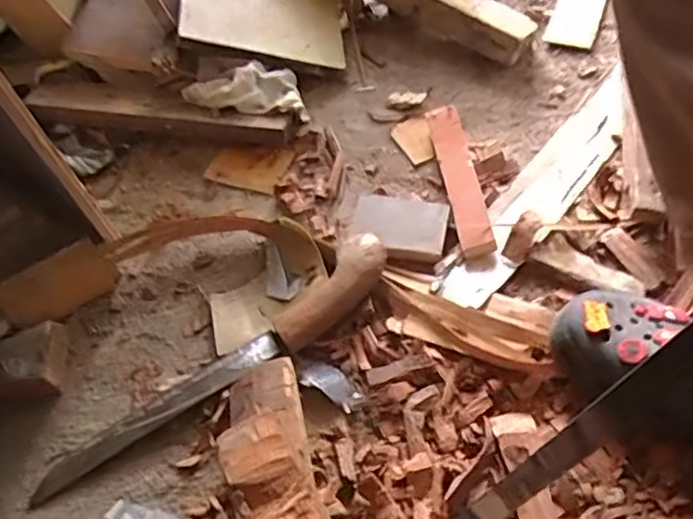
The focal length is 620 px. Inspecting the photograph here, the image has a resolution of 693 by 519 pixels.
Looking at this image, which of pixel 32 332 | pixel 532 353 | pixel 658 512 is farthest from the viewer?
pixel 32 332

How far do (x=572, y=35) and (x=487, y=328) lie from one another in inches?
18.35

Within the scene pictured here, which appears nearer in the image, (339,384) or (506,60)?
(339,384)

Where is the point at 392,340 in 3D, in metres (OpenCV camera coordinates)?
(0.044, 0.075, 0.575)

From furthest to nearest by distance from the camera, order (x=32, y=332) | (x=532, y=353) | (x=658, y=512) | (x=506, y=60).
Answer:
(x=506, y=60), (x=32, y=332), (x=532, y=353), (x=658, y=512)

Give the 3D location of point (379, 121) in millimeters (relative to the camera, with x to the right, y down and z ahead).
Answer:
(42, -166, 743)

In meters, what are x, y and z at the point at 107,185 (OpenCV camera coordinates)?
(-0.271, -0.085, 0.728)

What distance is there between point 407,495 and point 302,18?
0.60 metres

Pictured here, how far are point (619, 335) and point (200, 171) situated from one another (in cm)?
48.6

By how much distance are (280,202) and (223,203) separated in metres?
0.07

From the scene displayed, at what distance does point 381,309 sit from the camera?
1.953 feet

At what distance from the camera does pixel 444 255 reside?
61.9 centimetres

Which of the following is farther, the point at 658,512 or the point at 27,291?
the point at 27,291

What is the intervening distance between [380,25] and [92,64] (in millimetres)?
375

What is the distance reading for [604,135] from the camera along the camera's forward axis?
68.5 cm

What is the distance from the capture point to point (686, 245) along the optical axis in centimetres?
46.0

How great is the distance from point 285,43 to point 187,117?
0.16 meters

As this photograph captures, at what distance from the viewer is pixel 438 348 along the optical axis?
0.56 metres

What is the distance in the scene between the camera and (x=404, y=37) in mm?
821

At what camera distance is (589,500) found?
468 mm

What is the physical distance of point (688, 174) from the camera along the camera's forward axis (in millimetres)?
458

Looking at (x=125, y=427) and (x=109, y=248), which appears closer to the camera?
(x=125, y=427)

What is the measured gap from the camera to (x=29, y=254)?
0.67 m
